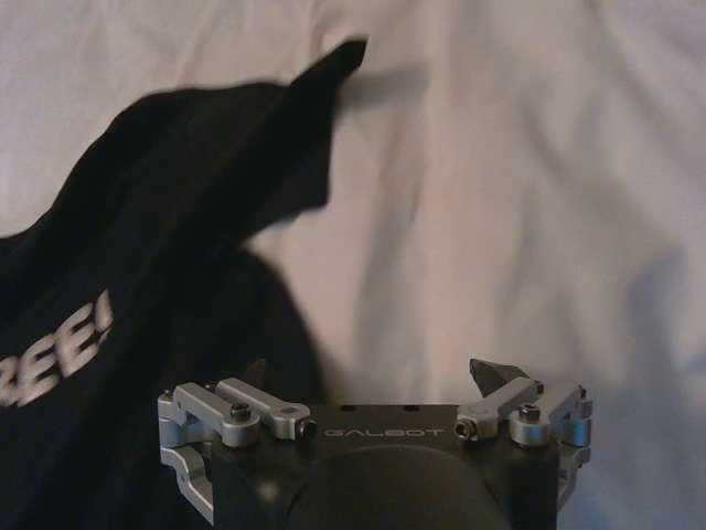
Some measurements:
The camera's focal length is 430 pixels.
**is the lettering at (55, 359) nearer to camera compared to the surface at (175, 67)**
yes

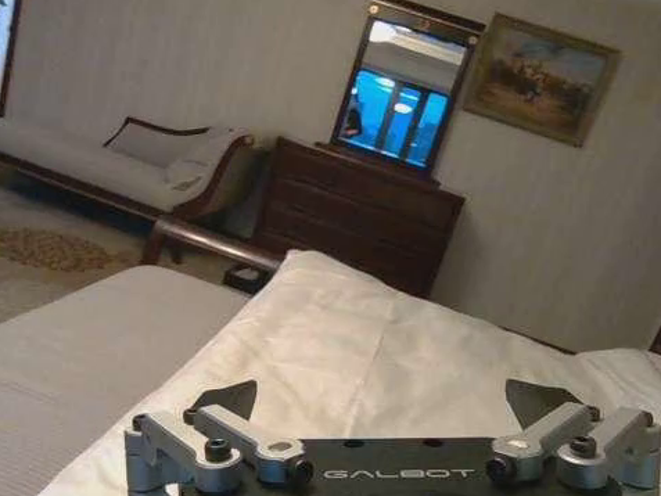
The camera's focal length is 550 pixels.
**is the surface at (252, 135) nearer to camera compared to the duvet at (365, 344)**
no

